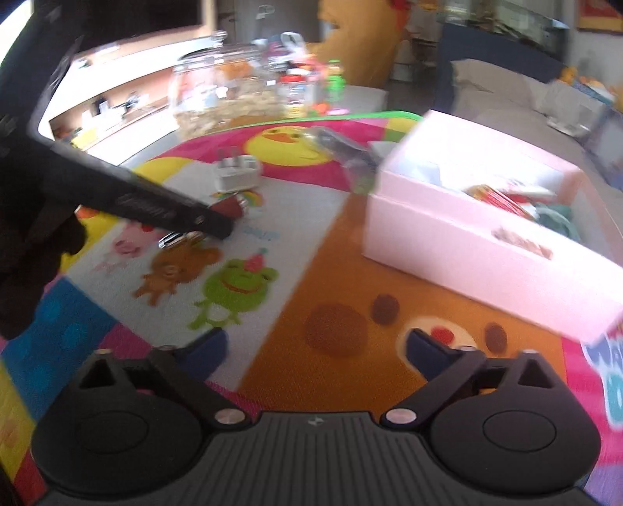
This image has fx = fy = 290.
> Give me the depth of pixel <293, 66>.
[A] 45 centimeters
[B] 89 centimeters
[B] 89 centimeters
> Give me the depth of pixel <505, 306>.
[A] 9 centimeters
[B] 16 centimeters
[B] 16 centimeters
> Give me the depth of pixel <210, 484>.
[A] 9 centimeters
[B] 6 centimeters
[C] 4 centimeters
[D] 13 centimeters
[C] 4 centimeters
> Give me the depth of pixel <189, 100>.
[A] 31 centimeters
[B] 18 centimeters
[C] 53 centimeters
[D] 91 centimeters
[C] 53 centimeters
> Give me the depth of pixel <481, 210>.
[A] 14 centimeters
[B] 9 centimeters
[A] 14 centimeters
> Give me the depth of pixel <293, 17>.
[A] 284 centimeters
[B] 76 centimeters
[C] 147 centimeters
[D] 40 centimeters
[A] 284 centimeters
> Give me the range from the camera to pixel <418, 225>.
[A] 11 centimeters
[B] 7 centimeters
[C] 16 centimeters
[C] 16 centimeters
